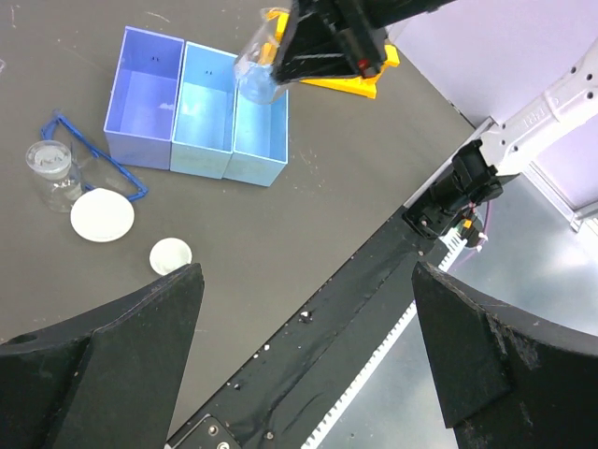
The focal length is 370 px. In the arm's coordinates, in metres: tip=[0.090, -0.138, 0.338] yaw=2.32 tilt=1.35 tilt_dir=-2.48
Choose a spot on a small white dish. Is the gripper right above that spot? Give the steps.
Small white dish: at (171, 253)
Going straight down, the gripper lands at: (207, 357)
Error right in the picture ≈ -0.058 m
Error up in the picture ≈ 0.110 m
Picture right, in the arm's axes = (cos(yaw), sin(yaw)) = (cos(2.32), sin(2.32)) = (-0.681, 0.732)
Picture up, in the arm's axes = (-sin(yaw), cos(yaw)) = (-0.732, -0.681)
Move = error right · picture right + error up · picture up = -0.058 · (-0.681, 0.732) + 0.110 · (-0.732, -0.681) = (-0.041, -0.117) m
Target = tip + move = (0.090, -0.138) + (-0.041, -0.117) = (0.049, -0.255) m
Distance to move = √((-0.041)² + (-0.117)²) = 0.124 m
Lined up (within 0.02 m)? 0.124 ≥ 0.02, so no
